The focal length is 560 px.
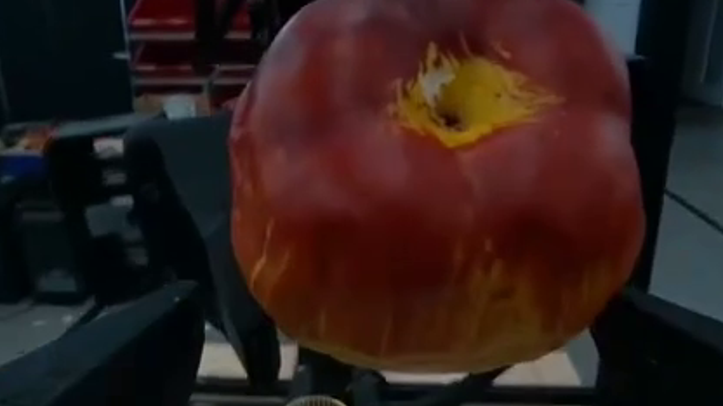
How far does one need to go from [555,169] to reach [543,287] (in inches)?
0.71

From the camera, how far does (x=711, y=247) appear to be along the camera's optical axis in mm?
3645

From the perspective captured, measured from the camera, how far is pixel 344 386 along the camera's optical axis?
75.1 centimetres

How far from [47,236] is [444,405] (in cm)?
278.6

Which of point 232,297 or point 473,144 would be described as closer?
point 473,144

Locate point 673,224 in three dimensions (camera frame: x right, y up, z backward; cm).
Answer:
(224.3, -15.5, -401.9)

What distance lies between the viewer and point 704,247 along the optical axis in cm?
364.5

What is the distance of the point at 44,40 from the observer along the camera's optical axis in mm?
4438

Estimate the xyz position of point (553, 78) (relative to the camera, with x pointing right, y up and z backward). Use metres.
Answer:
(0.031, 0.020, -0.090)

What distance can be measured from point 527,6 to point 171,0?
5.111 meters

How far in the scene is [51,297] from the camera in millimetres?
2982

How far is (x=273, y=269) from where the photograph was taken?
0.089 meters

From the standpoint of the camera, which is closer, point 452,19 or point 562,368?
point 452,19

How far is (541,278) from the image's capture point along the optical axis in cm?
8.5

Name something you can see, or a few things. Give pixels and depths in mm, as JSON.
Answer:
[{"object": "apple", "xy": [437, 172], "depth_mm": 83}]

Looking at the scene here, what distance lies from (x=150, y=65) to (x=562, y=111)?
4.907 m

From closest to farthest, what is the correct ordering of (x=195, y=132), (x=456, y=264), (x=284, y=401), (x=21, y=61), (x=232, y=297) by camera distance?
(x=456, y=264) < (x=232, y=297) < (x=195, y=132) < (x=284, y=401) < (x=21, y=61)

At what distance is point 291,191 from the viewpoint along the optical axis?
8.6 centimetres
